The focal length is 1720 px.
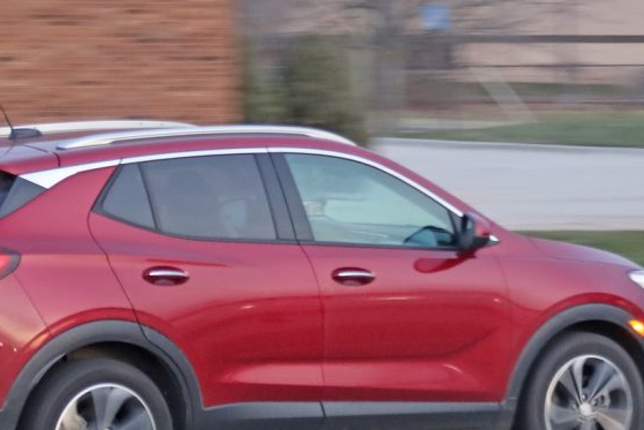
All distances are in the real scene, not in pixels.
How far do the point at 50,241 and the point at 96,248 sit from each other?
8.2 inches

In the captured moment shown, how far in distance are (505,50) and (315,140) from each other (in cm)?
6453

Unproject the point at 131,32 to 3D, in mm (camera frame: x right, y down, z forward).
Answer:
(-2478, -2374, 22384)

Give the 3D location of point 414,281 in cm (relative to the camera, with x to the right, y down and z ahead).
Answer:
(41, 30, 775)

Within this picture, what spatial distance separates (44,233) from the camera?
272 inches

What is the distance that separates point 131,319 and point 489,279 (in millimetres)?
1797

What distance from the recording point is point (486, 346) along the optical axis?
793 cm

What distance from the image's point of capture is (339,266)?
7564mm

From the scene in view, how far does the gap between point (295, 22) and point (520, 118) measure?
1778 centimetres

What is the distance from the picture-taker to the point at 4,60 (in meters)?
21.9

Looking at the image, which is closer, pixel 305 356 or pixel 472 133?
pixel 305 356

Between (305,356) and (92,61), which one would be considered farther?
(92,61)

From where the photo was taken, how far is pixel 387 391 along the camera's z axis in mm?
7734

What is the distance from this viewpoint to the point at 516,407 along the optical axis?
8.09m

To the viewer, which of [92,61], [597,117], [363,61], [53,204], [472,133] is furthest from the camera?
[597,117]

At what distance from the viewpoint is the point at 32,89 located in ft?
72.2

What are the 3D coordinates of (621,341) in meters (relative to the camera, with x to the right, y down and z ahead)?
(1.46, 0.62, 8.44)

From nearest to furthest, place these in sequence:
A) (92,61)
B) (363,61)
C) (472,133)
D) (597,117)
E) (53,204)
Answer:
(53,204) → (92,61) → (363,61) → (472,133) → (597,117)

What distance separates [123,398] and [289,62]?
17176mm

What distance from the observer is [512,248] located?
26.4ft

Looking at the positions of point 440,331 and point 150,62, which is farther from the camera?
point 150,62

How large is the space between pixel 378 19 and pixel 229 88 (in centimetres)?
1999

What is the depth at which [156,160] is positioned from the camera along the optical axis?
739 centimetres
